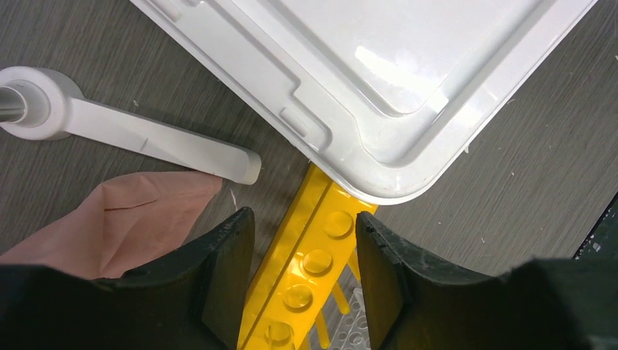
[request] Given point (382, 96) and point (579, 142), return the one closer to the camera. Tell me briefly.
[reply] Closer: point (382, 96)
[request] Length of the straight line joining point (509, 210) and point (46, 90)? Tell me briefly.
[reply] I get 446 mm.
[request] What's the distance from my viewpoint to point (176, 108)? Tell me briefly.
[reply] That's 281 mm.
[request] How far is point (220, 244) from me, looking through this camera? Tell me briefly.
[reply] It's 98 mm away.
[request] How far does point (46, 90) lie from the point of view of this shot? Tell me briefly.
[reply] Somewhere near 239 mm.
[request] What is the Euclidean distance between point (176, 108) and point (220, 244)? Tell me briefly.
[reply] That's roughly 220 mm.
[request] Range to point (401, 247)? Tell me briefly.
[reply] Depth: 96 mm.
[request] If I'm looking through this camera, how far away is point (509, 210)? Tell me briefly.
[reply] Close to 343 mm.
